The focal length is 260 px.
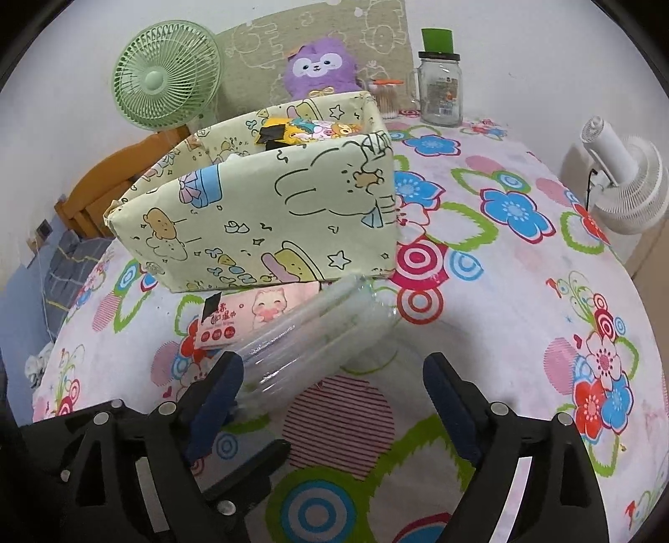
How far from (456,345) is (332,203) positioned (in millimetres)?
103

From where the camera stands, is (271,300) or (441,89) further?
(441,89)

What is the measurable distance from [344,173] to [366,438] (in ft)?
0.416

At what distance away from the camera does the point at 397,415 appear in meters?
0.115

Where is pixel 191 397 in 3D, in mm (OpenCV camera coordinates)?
(-48, 38, 73)

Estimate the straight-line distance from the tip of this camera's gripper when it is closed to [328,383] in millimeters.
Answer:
17

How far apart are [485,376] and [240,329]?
0.487 feet

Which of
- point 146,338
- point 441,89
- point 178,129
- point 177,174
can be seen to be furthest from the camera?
point 178,129

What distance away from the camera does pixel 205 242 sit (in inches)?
5.62

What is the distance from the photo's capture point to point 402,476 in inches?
3.72

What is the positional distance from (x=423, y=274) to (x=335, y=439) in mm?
117

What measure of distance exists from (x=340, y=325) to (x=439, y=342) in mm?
59

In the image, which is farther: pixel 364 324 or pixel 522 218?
pixel 522 218

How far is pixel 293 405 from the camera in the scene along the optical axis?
0.128m

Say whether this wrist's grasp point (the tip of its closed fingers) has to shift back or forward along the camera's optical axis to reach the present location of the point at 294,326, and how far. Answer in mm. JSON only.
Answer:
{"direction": "forward", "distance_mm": 25}

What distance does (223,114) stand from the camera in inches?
18.96

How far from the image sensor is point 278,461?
100 millimetres

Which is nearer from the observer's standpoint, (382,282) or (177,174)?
(382,282)

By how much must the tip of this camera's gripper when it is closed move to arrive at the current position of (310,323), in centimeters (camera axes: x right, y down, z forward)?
(-1.5, -1.4, 2.7)

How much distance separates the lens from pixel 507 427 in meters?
0.056

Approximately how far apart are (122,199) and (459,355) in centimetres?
25.6

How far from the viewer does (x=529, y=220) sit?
0.596 feet

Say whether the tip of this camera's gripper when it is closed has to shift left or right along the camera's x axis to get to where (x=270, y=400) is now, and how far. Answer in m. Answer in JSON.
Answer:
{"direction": "left", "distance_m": 0.036}

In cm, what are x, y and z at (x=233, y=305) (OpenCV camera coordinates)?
(-6.9, 1.4, 17.0)

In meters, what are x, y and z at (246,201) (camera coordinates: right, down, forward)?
(-0.043, -0.043, 0.121)

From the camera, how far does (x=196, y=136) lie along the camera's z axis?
0.218 metres

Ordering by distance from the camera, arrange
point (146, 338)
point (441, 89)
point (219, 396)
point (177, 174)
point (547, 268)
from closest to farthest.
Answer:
point (219, 396)
point (547, 268)
point (146, 338)
point (177, 174)
point (441, 89)
